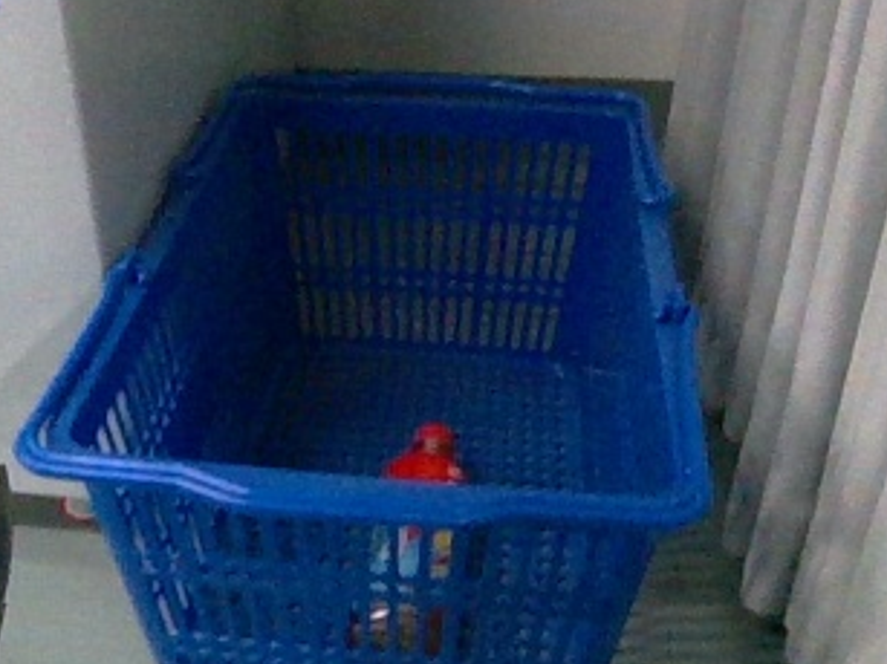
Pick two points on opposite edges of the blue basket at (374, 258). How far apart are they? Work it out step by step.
Actual span: about 34.1 cm
Edge pixels: (55, 381), (700, 427)
Span in pixels = sqrt((700 - 55)^2 + (427 - 381)^2) = 647 px
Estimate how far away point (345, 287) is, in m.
0.993
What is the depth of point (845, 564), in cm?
64.1
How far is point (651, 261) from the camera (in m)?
0.684
